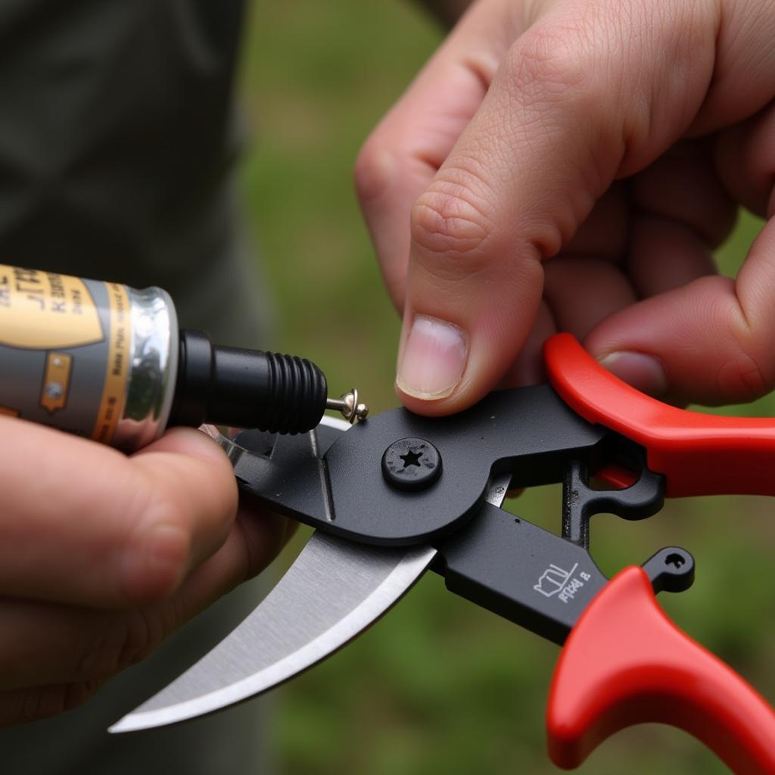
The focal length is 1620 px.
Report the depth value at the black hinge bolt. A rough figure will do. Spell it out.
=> Thirty-one centimetres.
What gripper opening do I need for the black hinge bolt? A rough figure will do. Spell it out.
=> One centimetre.
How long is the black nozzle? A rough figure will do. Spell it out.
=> Three centimetres.
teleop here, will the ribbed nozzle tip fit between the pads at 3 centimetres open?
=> Yes.
